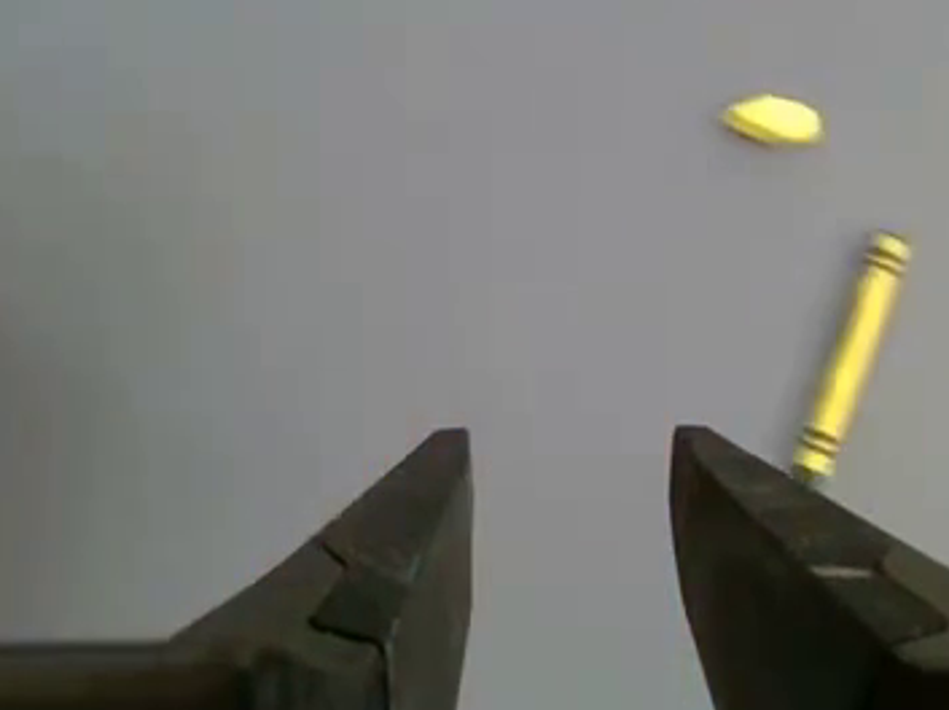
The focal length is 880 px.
The yellow stub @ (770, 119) would vanish from the frame earliest under a pan in which direction, left or right? Answer in JSON.
Answer: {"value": "left"}
Which half of the frame is the worse place to drop a tool that must not touch the yellow crayon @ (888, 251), left or right? Answer in JSON.
Answer: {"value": "right"}
Suppose two copies of the yellow crayon slid sideways at the same speed in opposite directions. Which way, left or right, is the one that exits the photo first going? Answer in JSON.
Answer: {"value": "right"}
Suppose the yellow stub is slid to the left in the camera's view while the gripper stays still. Relative to the gripper, is the yellow stub moving toward it or away from it? Answer in JSON.
Answer: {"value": "toward it"}
